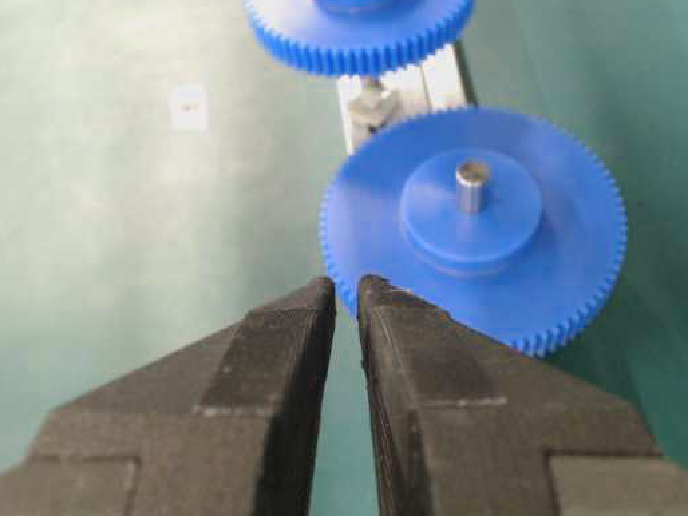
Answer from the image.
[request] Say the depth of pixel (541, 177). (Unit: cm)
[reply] 35.1 centimeters
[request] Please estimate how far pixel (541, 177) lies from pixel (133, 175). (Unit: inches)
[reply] 8.1 inches
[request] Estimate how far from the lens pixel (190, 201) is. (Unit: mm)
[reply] 428 millimeters
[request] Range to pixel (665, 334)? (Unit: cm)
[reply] 36.4 centimeters
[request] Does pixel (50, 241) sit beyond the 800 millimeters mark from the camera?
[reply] Nope
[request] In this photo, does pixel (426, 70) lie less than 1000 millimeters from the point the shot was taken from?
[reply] Yep
